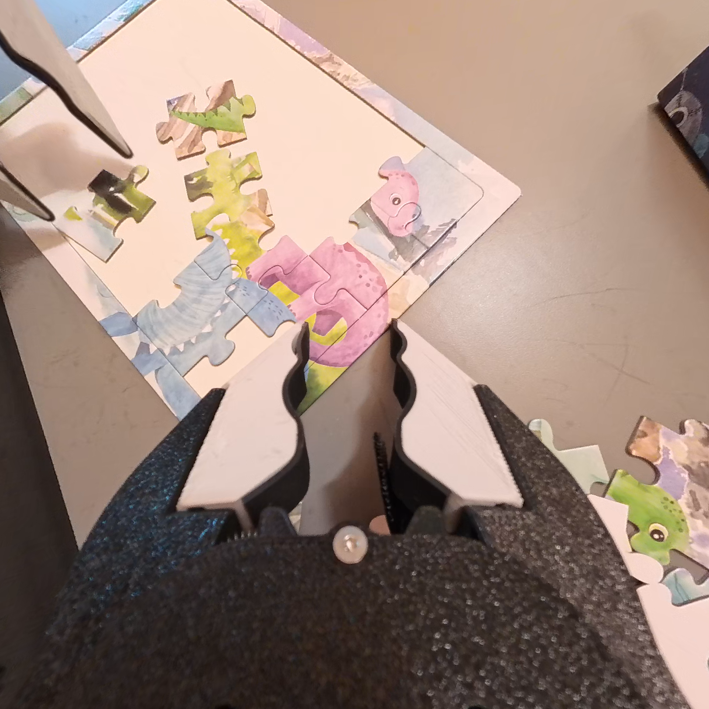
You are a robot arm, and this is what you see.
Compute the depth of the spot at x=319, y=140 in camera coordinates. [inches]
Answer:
7.1 in
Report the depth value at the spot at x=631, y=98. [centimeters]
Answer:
16.7 cm
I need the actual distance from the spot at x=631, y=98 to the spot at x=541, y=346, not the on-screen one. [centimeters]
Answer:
15.5 cm
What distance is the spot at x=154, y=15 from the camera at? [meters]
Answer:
0.210 m
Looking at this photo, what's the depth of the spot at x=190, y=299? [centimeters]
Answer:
16.7 cm
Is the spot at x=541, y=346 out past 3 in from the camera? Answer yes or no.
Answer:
yes
